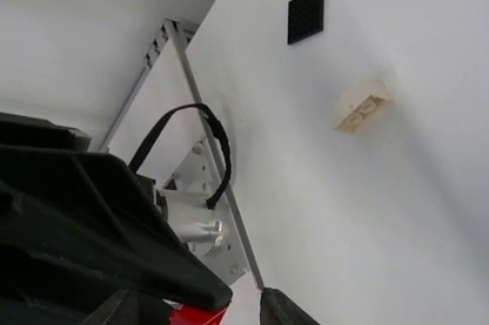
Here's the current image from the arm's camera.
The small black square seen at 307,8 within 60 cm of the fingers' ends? yes
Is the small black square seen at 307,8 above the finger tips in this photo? yes
